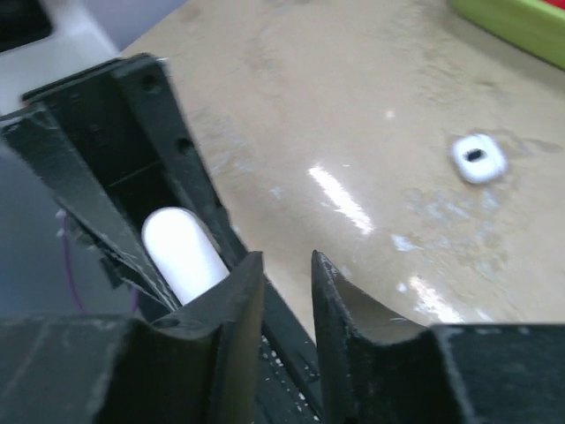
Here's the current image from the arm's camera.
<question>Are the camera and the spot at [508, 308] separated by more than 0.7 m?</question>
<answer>Nope</answer>
